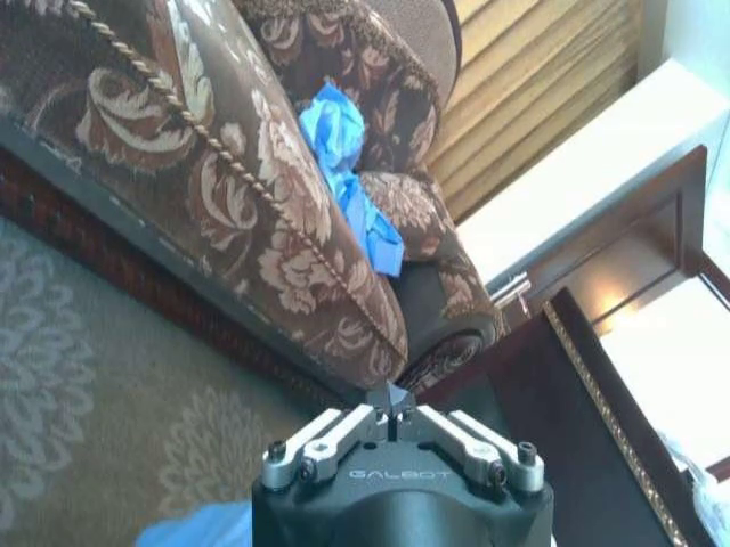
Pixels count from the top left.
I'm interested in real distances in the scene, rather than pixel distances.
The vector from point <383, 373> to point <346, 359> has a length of 0.172 metres.
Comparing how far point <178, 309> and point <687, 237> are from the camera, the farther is point <687, 237>.
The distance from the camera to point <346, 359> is 1.005 metres.
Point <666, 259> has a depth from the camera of 2.491 metres.
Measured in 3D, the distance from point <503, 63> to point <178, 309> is 2.459 metres.
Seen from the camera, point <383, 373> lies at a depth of 1.130 metres.
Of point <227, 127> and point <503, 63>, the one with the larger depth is point <503, 63>.
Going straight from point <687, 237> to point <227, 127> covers 2.896 metres.
